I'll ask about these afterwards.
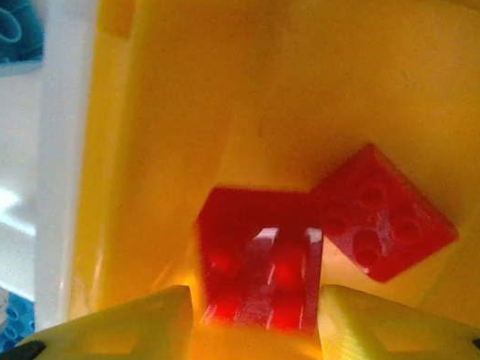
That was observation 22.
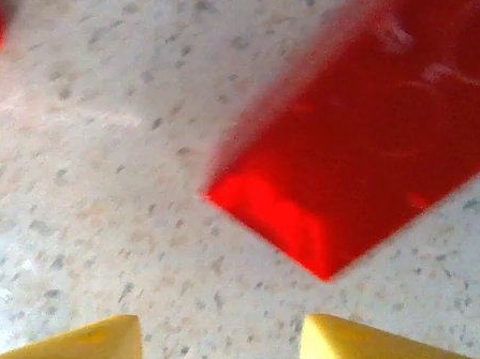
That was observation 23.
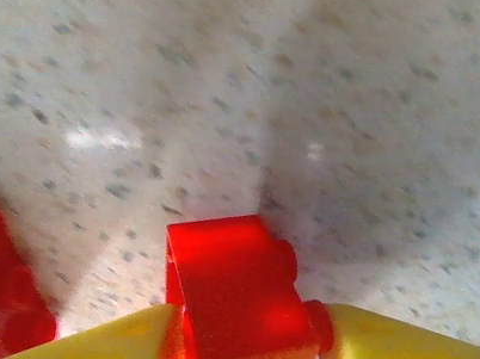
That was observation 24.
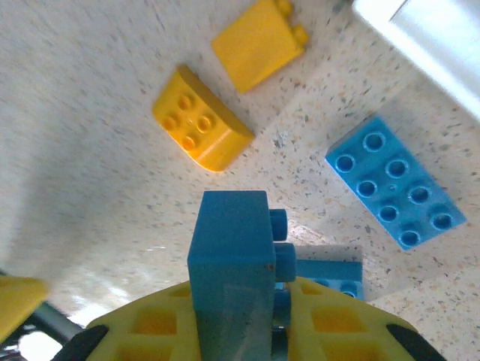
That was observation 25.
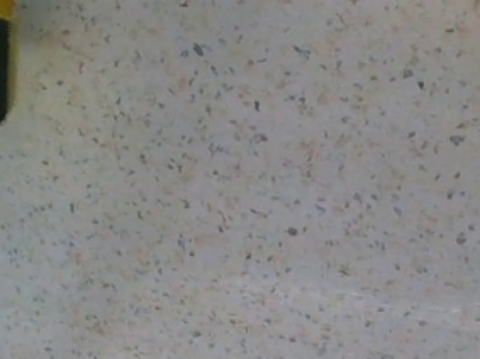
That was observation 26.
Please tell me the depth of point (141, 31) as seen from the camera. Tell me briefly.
256 millimetres or so.

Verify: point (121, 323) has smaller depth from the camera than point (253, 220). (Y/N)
N

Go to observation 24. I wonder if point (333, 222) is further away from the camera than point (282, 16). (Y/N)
Y

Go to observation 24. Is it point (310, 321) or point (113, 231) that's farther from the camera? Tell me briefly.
Farther: point (113, 231)

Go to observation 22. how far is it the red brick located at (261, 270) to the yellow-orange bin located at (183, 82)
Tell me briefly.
54 millimetres or so.

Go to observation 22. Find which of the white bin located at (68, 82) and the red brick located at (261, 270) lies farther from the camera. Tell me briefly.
The red brick is further.

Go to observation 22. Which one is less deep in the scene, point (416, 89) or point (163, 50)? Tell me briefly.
The nearer one is point (163, 50).

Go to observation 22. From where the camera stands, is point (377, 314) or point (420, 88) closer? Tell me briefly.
That would be point (377, 314).

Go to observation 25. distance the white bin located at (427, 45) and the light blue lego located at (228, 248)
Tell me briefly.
Estimated: 101 millimetres.

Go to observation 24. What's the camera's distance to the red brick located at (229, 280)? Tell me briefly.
Approximately 88 millimetres.

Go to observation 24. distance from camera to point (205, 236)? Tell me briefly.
That's 95 millimetres.

